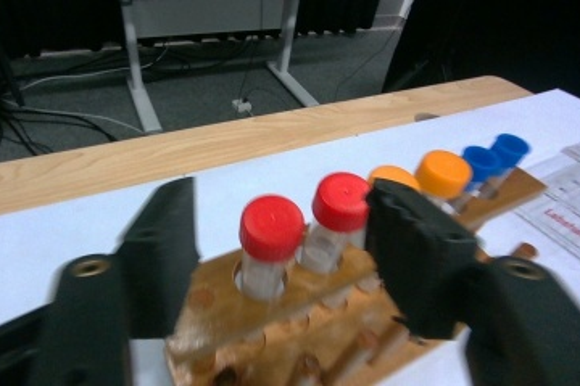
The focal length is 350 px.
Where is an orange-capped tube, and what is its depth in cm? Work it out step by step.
Pixel: (442, 172)
Opposite edges: (421, 163), (462, 189)
Size in the image = sqrt((462 - 421)**2 + (189 - 163)**2) = 49 px
Actual size ~ 2.0 cm
Distance = focal length * actual size / size in the image = 350 * 2.0 / 49 = 14.3 cm
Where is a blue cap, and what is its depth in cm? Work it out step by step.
Pixel: (484, 161)
Opposite edges: (477, 147), (487, 177)
Size in the image = sqrt((487 - 477)**2 + (177 - 147)**2) = 32 px
Actual size ~ 1.6 cm
Distance = focal length * actual size / size in the image = 350 * 1.6 / 32 = 17.5 cm
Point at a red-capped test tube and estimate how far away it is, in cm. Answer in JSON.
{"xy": [271, 221], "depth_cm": 11.6}
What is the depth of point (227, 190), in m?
0.313
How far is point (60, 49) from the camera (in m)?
1.790
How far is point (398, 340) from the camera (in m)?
0.175
